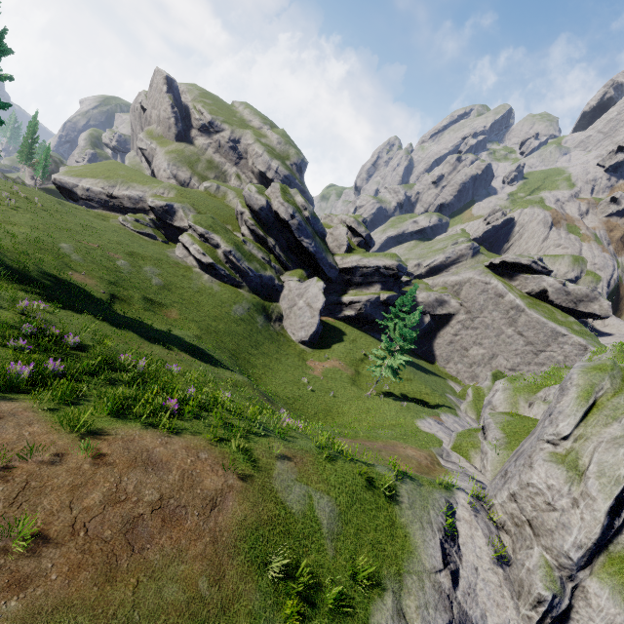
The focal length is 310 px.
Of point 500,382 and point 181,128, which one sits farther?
point 181,128

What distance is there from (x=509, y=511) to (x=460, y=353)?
44573mm

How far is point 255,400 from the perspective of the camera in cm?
1923

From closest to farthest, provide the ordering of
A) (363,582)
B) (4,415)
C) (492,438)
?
1. (4,415)
2. (363,582)
3. (492,438)

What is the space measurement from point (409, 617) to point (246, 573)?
493 centimetres

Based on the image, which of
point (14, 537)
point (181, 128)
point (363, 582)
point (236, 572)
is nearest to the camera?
point (14, 537)

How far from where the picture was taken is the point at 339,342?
4434 cm

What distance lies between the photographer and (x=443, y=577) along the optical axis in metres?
9.92

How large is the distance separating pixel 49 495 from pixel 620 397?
66.4ft

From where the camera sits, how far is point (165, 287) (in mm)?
32688

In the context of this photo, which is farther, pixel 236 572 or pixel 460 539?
pixel 460 539

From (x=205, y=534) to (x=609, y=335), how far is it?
69861 millimetres

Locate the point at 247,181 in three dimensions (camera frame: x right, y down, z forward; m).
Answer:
(-13.88, -27.87, 66.81)

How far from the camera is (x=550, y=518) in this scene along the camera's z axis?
11.1m

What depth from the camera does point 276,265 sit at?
152 ft

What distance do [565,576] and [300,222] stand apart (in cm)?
4203

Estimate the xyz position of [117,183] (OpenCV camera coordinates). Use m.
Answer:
(-29.13, -19.20, 46.72)

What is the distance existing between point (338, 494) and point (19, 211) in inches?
1466

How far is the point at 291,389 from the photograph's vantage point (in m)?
30.7

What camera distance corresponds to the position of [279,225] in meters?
46.3

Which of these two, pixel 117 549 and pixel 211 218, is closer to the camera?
pixel 117 549

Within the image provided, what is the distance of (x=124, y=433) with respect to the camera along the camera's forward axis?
8773mm

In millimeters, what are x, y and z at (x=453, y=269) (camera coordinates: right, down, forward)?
(30180, -9023, 66375)
